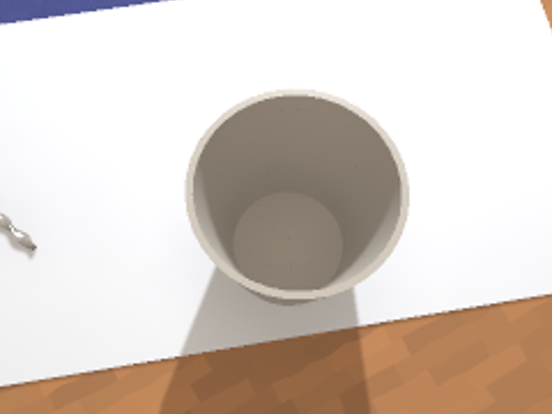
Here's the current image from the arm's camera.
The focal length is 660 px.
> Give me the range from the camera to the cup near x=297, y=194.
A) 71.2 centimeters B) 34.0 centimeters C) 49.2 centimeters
B
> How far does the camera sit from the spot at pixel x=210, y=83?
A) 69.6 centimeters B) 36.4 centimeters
B
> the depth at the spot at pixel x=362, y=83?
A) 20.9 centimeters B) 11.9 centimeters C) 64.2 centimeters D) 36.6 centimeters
D
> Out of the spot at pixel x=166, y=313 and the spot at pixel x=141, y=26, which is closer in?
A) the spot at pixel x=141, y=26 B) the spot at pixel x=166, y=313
B
